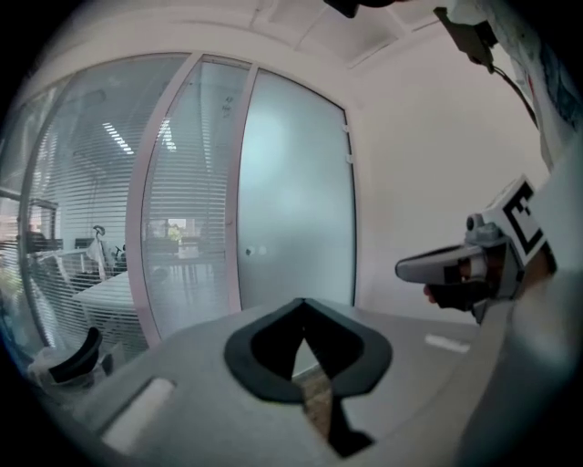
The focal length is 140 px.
quick q: the door seen at (301, 211) under 16 inches from the cam? Return a boolean.
Answer: False
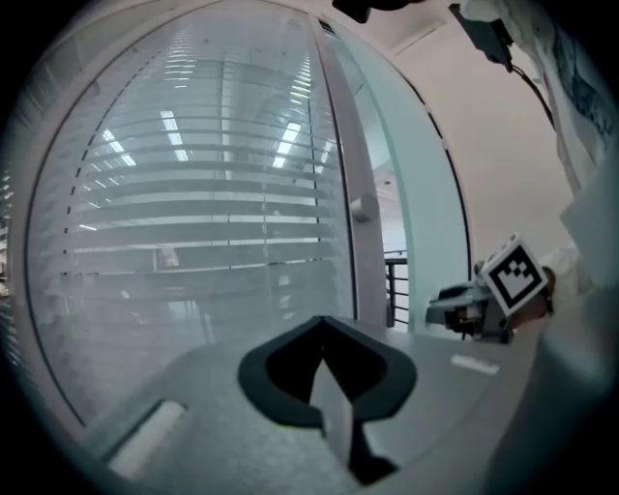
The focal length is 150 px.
quick q: pixel (206, 268) under 6 inches from the cam? Return a boolean.
Answer: True
